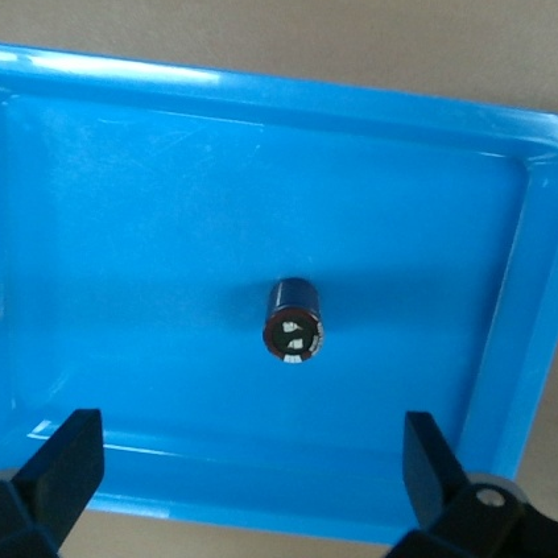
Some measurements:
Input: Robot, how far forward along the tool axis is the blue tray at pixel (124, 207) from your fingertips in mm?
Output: 128 millimetres or so.
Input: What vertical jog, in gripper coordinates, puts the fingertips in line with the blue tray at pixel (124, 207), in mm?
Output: The gripper should go 73 millimetres up.
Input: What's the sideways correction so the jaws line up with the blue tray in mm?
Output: I'd say 80 millimetres left.
